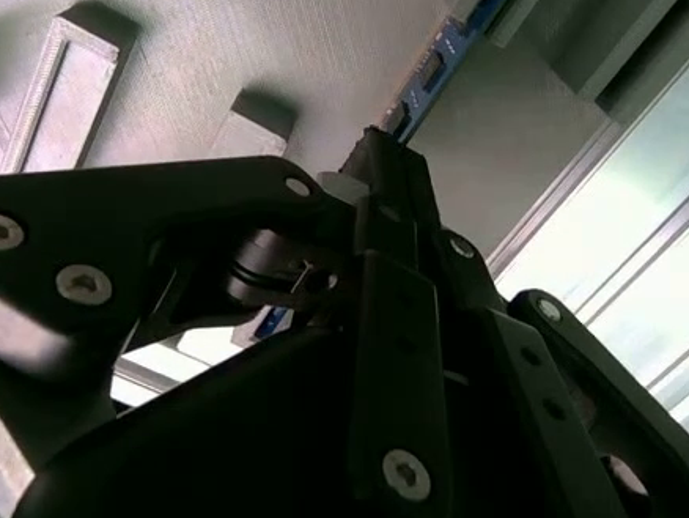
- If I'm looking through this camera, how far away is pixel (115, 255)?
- About 7.9 cm.
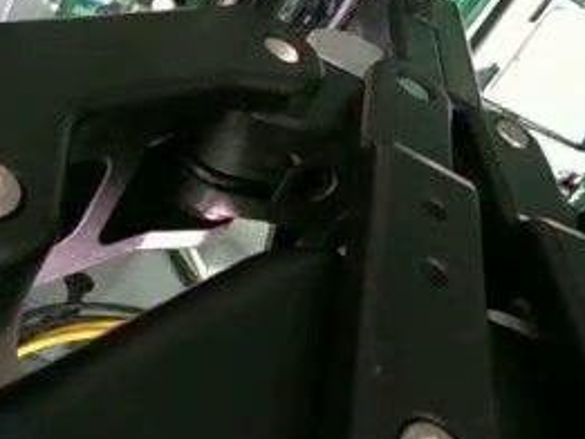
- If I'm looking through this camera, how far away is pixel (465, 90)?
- About 13.4 cm.
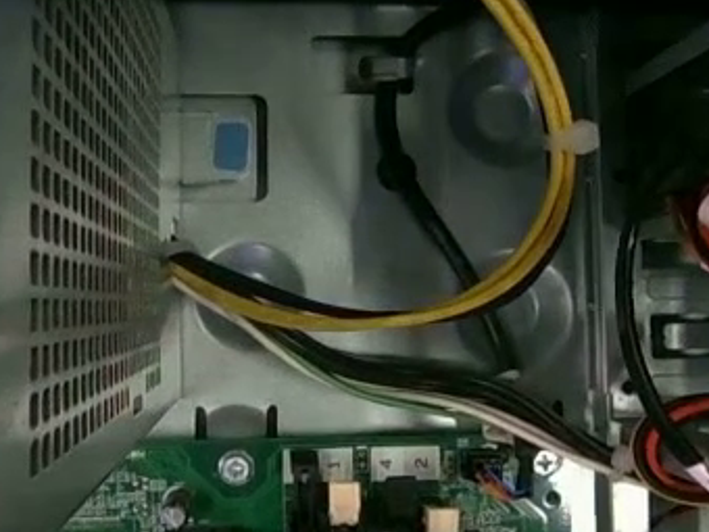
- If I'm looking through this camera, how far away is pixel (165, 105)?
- About 17.6 cm.
